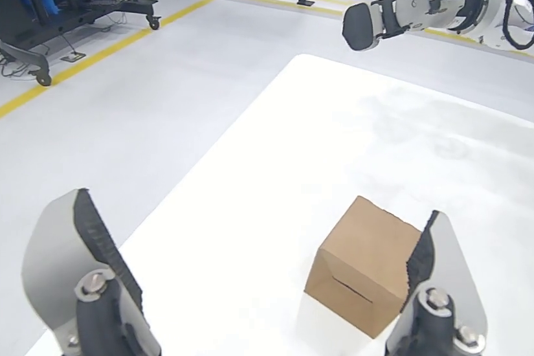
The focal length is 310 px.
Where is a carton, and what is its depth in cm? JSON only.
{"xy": [366, 272], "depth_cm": 24.3}
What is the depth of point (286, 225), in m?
0.372
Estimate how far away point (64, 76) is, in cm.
177.4
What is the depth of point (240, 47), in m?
2.153
